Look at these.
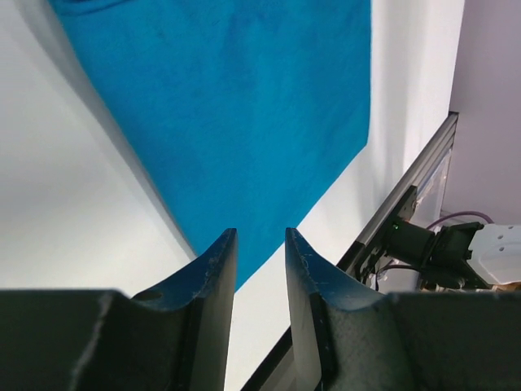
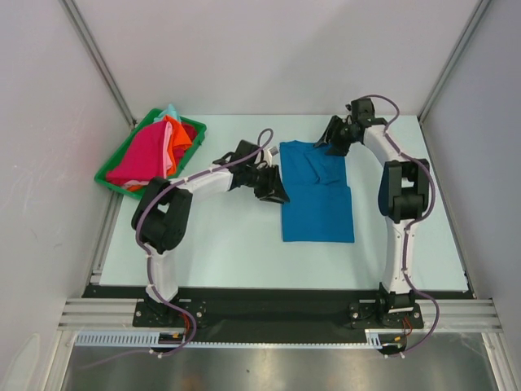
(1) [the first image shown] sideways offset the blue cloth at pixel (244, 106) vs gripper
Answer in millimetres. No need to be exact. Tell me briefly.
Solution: 10 millimetres to the left, roughly.
